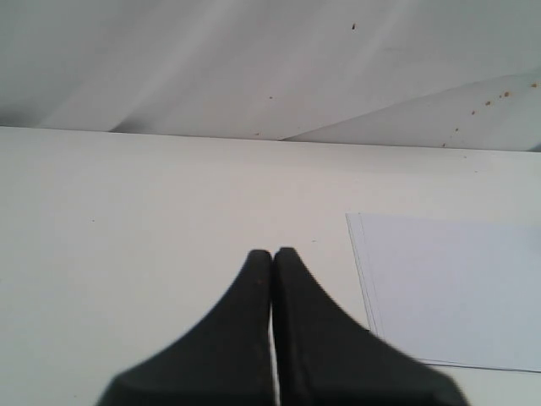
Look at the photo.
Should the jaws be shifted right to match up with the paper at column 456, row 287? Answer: Yes.
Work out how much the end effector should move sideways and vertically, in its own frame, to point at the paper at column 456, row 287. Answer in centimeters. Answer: Right: 17.9cm, down: 16.3cm.
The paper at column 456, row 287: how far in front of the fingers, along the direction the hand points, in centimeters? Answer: 24.3cm.
